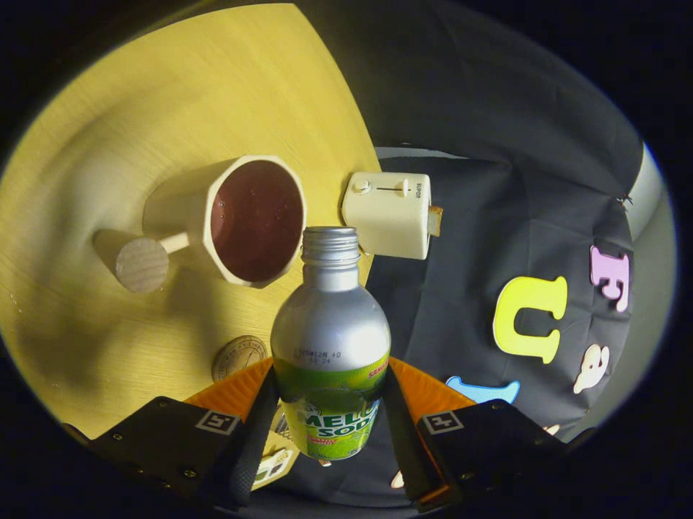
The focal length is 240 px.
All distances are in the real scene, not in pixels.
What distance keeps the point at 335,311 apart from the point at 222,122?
23.1cm

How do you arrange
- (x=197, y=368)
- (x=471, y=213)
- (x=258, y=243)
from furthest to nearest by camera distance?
(x=471, y=213) > (x=197, y=368) > (x=258, y=243)

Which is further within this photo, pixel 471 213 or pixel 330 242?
pixel 471 213

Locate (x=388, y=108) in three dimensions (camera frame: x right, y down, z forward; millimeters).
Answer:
(141, -557, 603)

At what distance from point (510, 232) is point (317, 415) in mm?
803

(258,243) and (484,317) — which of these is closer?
(258,243)

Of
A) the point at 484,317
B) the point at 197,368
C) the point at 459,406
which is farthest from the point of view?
the point at 484,317

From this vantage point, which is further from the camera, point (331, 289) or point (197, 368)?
point (197, 368)

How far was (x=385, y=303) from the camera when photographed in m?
0.674

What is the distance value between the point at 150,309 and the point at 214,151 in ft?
0.570

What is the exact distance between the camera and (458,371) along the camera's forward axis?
54.7cm

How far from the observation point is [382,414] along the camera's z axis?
21.40 inches

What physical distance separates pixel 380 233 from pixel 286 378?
0.365 metres

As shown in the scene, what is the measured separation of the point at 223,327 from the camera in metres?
0.219

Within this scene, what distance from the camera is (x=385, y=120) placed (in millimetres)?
659

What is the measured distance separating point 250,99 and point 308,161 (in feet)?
0.450

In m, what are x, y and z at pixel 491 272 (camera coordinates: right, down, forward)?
(0.440, 0.039, 0.622)

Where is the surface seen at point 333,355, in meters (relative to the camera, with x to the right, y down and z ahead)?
(-0.005, 0.046, 0.092)

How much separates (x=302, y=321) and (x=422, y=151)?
90.4cm

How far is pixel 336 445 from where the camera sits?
0.345ft

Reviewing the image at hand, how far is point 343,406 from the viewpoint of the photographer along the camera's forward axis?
0.315 ft

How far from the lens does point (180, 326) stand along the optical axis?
0.171 m

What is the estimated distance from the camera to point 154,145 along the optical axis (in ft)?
0.394
